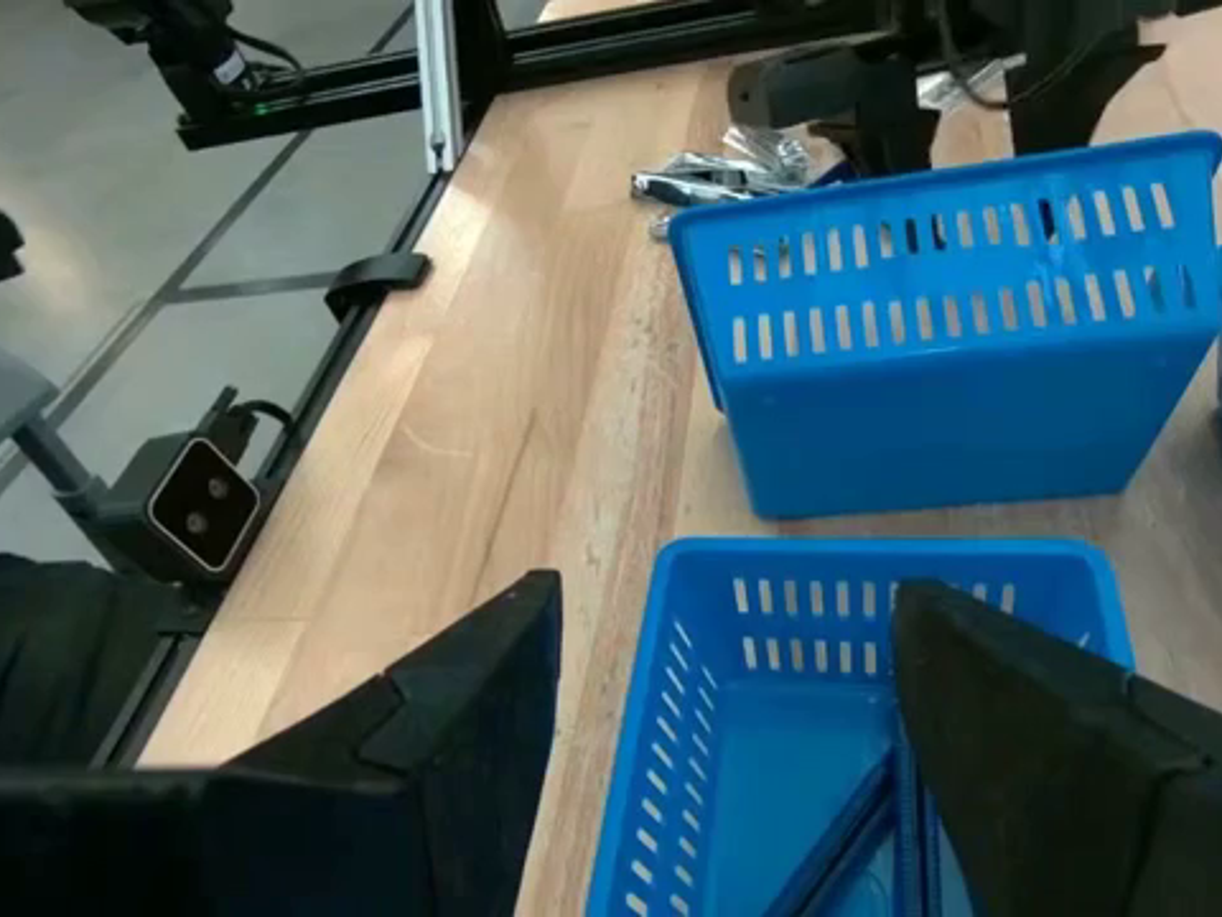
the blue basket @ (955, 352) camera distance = 22 cm.
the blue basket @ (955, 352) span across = 13 cm.
